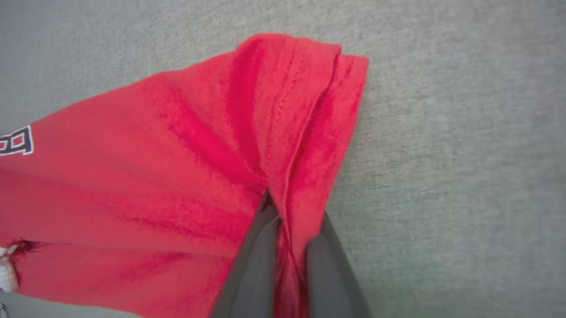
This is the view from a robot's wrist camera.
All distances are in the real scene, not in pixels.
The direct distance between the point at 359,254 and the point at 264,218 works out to 2 inches.
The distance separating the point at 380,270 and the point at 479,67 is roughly 4 inches.
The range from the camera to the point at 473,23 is 3 inches.
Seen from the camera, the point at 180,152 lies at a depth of 4 inches.
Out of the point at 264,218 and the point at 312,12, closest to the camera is the point at 264,218.
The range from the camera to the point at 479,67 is 3 inches.
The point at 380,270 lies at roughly 4 inches from the camera.
